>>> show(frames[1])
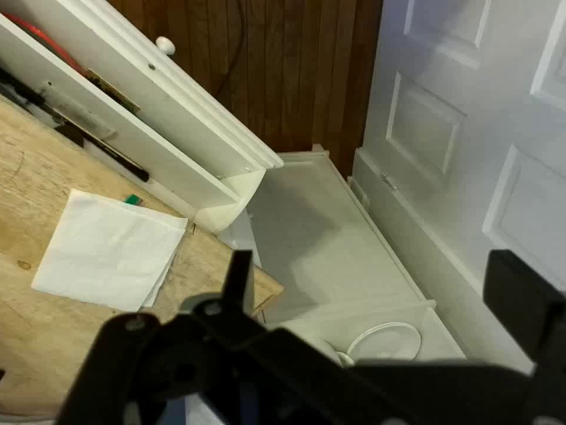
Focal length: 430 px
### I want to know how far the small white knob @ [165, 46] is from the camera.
23.8 in

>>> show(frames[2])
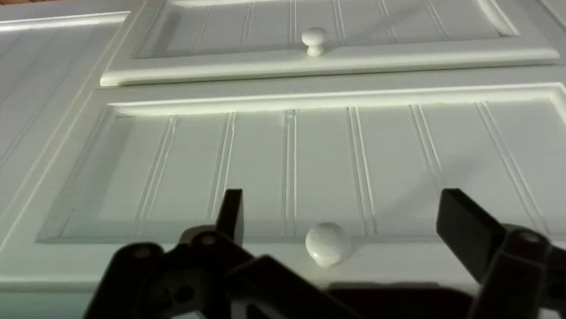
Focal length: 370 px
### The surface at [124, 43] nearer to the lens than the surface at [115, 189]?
Nope

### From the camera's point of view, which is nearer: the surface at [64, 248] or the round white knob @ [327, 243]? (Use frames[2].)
The round white knob @ [327, 243]

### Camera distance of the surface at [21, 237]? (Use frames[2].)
10.5 in

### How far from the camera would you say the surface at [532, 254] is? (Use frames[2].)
4.0 in

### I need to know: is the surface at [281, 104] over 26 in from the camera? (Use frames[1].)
Yep

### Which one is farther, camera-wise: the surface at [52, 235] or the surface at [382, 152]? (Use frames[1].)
The surface at [382, 152]

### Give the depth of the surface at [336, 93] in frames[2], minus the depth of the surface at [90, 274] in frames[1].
-10.3 in

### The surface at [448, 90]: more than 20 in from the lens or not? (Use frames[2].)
Nope

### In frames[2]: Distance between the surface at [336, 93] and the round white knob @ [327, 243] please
6.0 in

